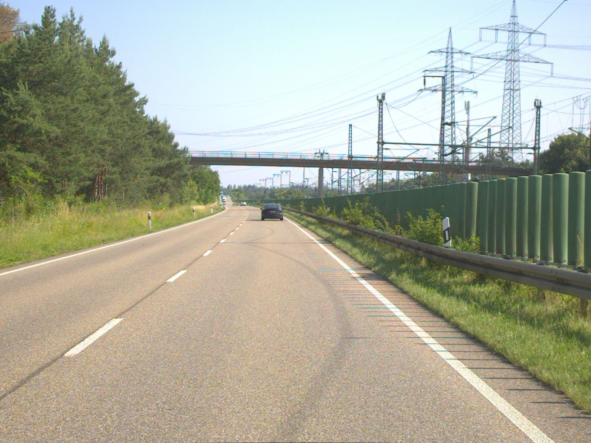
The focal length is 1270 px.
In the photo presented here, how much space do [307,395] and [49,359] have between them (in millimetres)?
3276

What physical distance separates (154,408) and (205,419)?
2.00ft

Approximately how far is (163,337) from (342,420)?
557 centimetres

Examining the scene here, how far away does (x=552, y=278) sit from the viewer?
16670 millimetres

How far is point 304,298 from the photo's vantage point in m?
20.1

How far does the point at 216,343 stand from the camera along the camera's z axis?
1375 cm

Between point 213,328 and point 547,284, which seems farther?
point 547,284

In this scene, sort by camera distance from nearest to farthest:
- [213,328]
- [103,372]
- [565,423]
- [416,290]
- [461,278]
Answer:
[565,423], [103,372], [213,328], [416,290], [461,278]

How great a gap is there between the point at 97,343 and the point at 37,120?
153 ft

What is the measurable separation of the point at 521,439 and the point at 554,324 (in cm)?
720

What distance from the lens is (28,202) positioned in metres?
54.5

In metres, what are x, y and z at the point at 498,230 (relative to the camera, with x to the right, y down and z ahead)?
(3.42, 0.16, 21.33)

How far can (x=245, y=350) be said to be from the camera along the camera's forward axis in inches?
511

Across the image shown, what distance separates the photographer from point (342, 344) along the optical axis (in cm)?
1368

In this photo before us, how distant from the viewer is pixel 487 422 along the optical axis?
29.1ft

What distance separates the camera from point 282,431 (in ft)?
27.8

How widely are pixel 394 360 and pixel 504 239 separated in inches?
347

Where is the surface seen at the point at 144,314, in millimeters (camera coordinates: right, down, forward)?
(-2030, 1242, 16980)

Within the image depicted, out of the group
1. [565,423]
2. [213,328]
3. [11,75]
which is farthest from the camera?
[11,75]

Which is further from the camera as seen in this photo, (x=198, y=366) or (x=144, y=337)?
(x=144, y=337)

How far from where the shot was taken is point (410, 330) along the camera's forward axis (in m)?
15.1

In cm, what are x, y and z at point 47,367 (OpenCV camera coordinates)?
(-227, 133, 1158)
